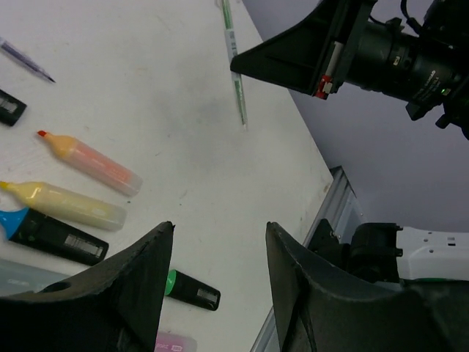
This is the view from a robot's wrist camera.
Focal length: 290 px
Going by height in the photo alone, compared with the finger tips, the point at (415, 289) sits lower.
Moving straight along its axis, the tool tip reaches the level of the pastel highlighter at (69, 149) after 0.112 metres.
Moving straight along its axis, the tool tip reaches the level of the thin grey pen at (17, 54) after 0.175 metres.
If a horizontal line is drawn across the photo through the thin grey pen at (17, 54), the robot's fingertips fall below it.
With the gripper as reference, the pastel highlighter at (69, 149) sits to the left.
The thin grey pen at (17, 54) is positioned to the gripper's left.
